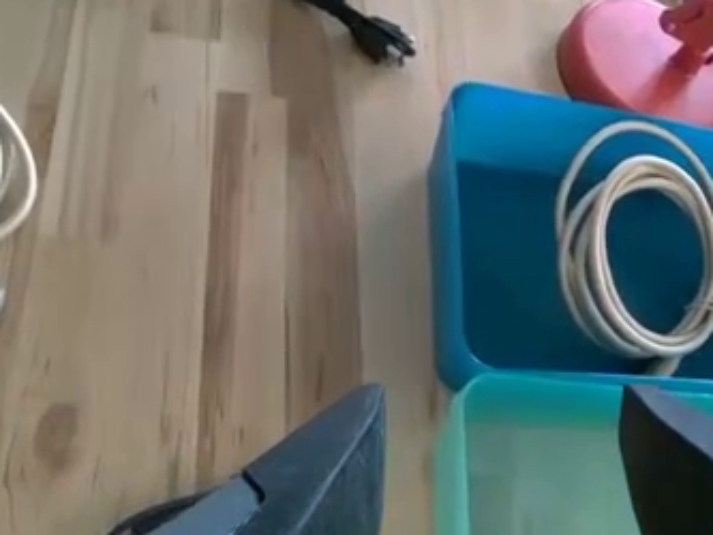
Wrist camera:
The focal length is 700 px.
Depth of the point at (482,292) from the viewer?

Depth: 43.8 cm.

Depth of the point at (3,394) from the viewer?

Depth: 35.7 cm.

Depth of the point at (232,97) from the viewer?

Depth: 46.3 cm.

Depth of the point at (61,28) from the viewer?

Depth: 45.9 cm.

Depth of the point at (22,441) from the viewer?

Depth: 34.9 cm.

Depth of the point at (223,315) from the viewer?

Depth: 39.6 cm.

